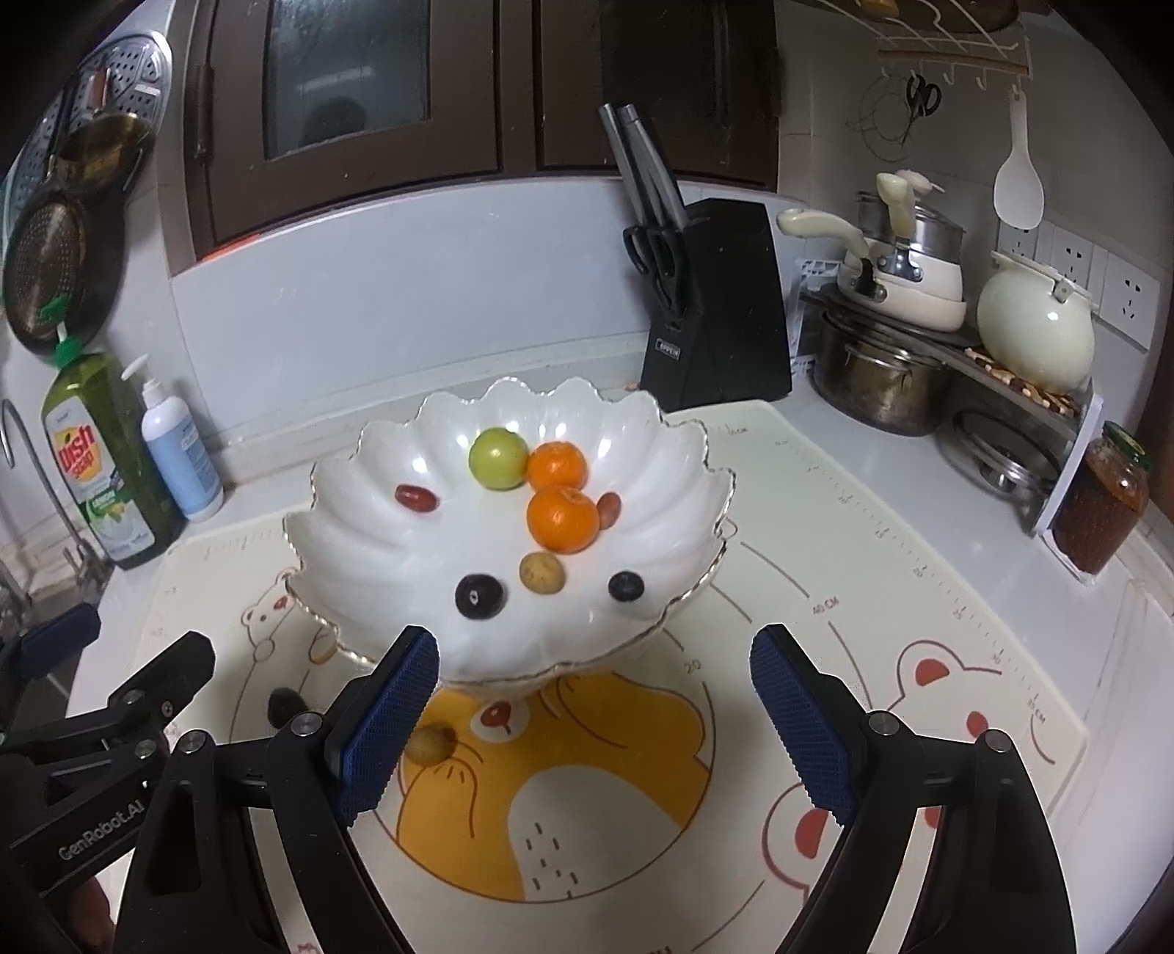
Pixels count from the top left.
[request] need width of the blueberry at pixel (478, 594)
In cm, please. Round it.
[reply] 3 cm.
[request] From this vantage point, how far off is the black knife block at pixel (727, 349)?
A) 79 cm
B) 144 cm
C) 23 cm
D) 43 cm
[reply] D
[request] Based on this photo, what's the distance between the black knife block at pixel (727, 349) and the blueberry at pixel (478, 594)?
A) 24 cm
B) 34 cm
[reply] B
